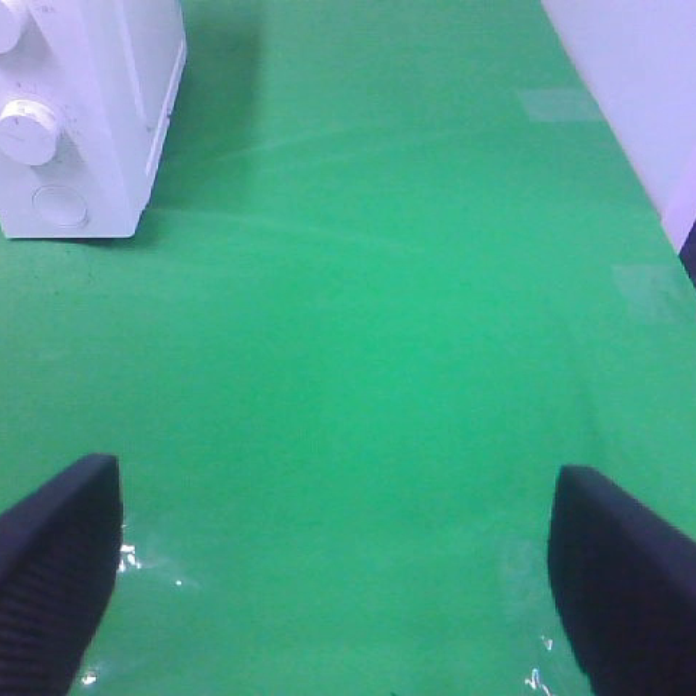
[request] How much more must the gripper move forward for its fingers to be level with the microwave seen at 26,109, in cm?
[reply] 35.3 cm
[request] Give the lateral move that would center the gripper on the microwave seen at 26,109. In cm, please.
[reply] Left 18.1 cm
